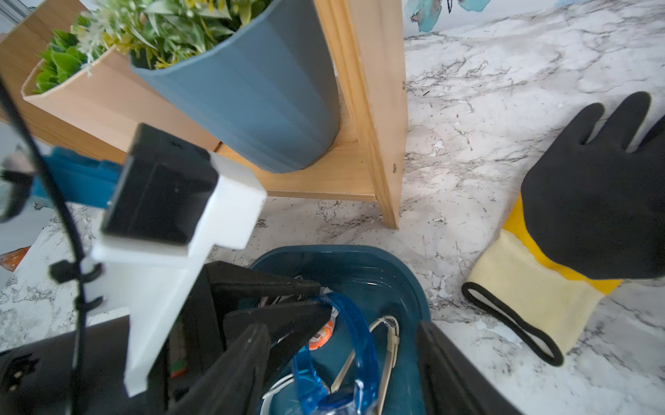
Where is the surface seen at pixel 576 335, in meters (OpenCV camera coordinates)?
(0.180, 0.091, 0.173)

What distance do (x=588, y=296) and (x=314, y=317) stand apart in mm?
210

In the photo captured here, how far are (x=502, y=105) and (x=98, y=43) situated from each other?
1.193ft

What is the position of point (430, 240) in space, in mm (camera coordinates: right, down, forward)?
(99, 33, 238)

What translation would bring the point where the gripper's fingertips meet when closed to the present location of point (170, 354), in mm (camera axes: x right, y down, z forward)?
(-69, 8, 2)

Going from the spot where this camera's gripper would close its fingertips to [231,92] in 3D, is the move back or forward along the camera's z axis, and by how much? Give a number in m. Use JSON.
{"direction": "forward", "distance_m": 0.043}

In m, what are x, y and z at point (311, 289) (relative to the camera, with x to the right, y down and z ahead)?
(-0.015, 0.053, 0.158)

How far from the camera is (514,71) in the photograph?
29.4 centimetres

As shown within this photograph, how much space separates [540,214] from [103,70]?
0.37 m

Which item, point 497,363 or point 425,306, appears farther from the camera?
point 497,363

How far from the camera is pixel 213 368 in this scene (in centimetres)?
7.2

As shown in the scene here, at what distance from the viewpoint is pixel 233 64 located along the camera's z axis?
12.5 cm

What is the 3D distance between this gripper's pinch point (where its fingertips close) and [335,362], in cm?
14.3

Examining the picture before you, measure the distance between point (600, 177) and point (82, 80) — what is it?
41.7 cm

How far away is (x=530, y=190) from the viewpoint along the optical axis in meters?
0.21

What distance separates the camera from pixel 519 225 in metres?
0.20

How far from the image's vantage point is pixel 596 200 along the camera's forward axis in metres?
0.19

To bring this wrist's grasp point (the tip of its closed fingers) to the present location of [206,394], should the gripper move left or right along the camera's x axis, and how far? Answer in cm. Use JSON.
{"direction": "left", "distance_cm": 3.6}

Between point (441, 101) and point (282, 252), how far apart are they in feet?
0.89

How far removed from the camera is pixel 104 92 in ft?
0.60

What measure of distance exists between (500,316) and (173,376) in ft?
0.74

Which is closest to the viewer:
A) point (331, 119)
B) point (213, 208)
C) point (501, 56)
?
point (213, 208)

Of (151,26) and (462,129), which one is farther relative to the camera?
(462,129)

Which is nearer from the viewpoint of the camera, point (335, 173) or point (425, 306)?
point (425, 306)

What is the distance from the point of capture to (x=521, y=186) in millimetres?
217

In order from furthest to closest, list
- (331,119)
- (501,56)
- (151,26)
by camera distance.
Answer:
(501,56)
(331,119)
(151,26)

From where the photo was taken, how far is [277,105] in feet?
0.51
